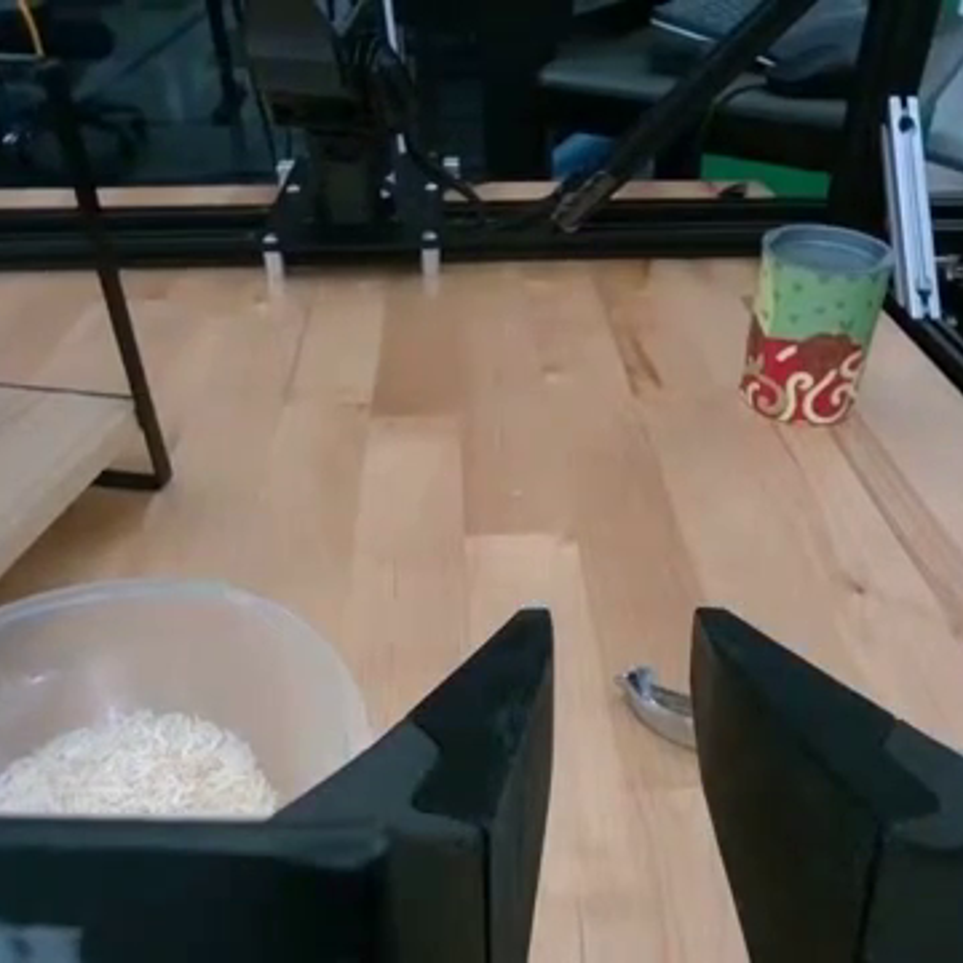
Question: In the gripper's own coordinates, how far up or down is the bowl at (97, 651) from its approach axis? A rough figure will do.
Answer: 9 centimeters down.

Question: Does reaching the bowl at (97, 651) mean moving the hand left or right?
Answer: Left.

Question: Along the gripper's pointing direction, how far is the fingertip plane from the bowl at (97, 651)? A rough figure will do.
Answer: Around 14 centimeters.

